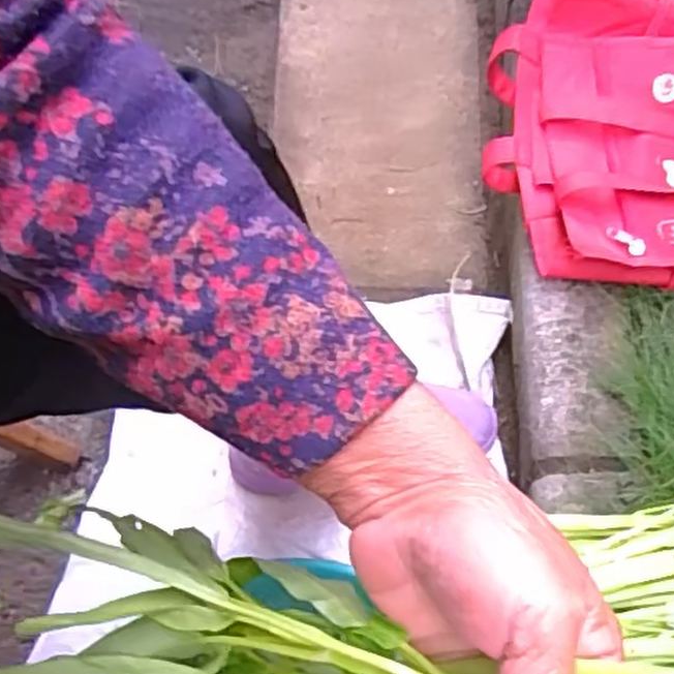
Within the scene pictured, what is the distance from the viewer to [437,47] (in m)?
1.004

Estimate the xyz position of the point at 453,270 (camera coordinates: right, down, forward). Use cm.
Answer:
(12.7, -6.6, 83.7)

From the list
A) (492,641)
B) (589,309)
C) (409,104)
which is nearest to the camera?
(492,641)

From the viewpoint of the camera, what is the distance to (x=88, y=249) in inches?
9.88

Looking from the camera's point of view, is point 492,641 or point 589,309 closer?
point 492,641

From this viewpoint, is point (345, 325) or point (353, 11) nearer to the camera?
point (345, 325)

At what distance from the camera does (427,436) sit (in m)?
0.241

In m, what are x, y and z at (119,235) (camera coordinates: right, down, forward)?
(-0.062, -0.027, 0.248)

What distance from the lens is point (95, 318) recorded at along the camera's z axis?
0.839 feet

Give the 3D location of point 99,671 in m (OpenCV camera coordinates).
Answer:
(-0.100, 0.142, 0.321)

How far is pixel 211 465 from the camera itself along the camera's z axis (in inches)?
29.69

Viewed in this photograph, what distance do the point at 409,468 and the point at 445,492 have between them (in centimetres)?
1.5

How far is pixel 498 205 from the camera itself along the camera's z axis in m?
0.861

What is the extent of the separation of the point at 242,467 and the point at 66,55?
50.4 centimetres

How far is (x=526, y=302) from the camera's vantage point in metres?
0.665

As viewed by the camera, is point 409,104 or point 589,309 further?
point 409,104

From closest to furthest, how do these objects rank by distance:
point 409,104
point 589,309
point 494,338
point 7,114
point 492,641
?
point 492,641 → point 7,114 → point 589,309 → point 494,338 → point 409,104

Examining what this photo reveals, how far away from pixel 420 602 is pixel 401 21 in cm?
90.6

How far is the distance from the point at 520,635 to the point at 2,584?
645 millimetres

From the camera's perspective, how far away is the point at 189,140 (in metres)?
0.261

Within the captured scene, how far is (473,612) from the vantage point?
8.12 inches

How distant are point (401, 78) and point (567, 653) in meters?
0.864

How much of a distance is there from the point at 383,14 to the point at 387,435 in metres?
0.886
